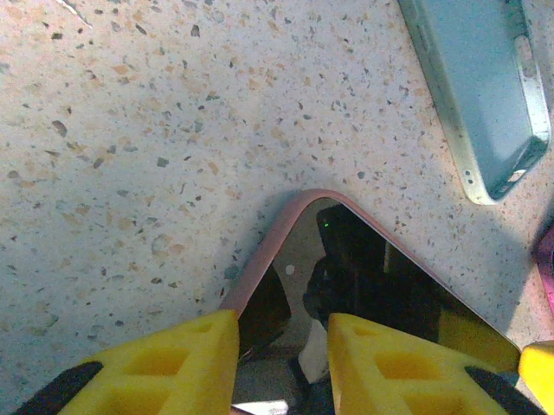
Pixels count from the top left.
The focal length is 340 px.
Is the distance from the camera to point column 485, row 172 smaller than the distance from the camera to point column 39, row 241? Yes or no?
no
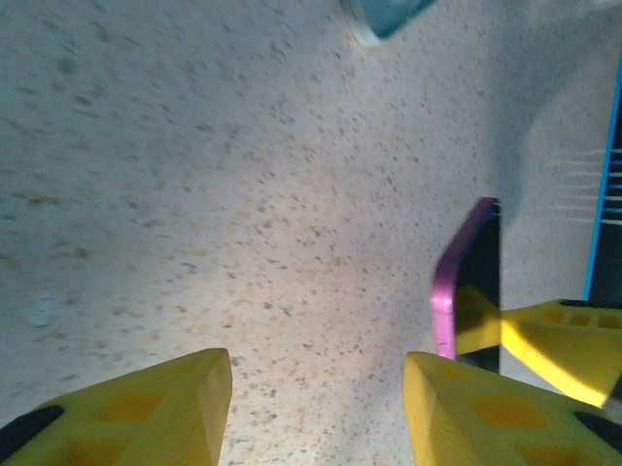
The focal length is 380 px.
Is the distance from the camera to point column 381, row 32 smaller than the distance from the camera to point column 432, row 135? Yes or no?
yes
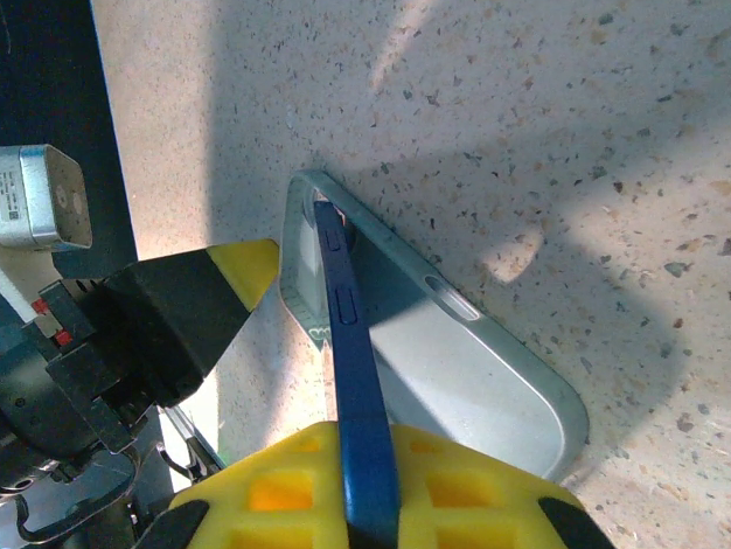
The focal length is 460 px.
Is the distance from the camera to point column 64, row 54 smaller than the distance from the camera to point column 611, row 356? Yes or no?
no
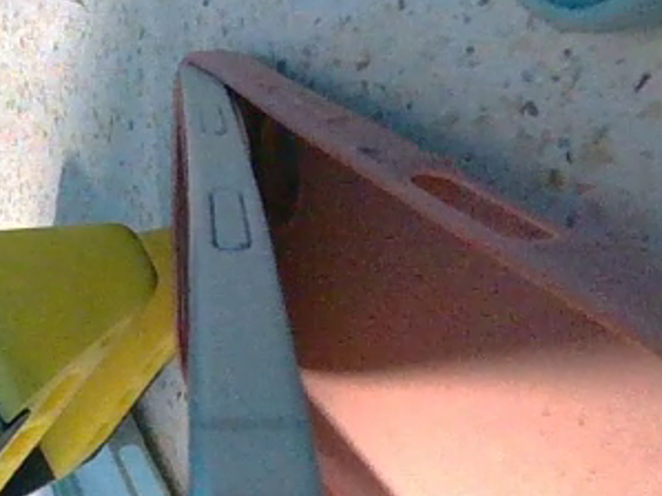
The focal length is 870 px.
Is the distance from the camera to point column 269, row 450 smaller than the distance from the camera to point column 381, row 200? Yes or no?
yes
